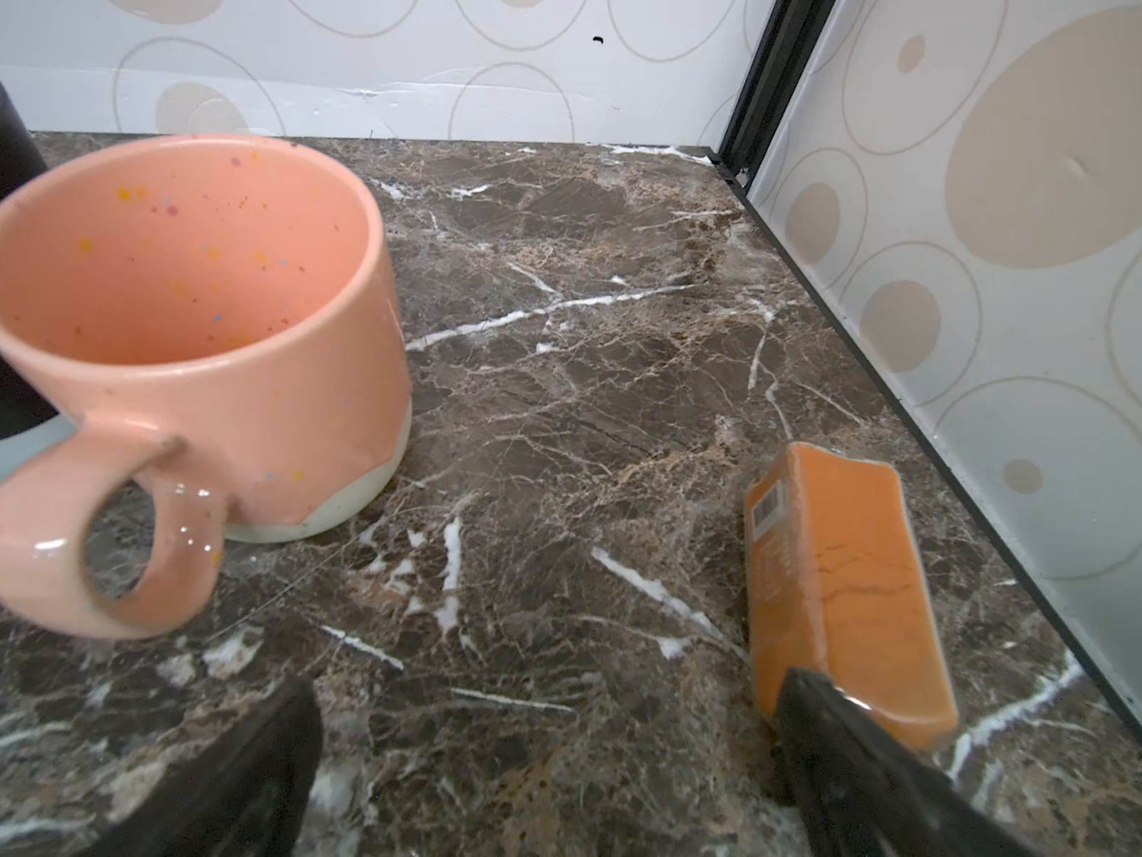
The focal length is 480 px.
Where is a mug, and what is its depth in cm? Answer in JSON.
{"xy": [178, 281], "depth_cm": 15.8}
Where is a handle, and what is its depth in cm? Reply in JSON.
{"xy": [31, 522], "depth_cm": 8.6}
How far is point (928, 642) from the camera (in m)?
0.14
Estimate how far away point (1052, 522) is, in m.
0.25
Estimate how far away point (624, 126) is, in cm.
40.9
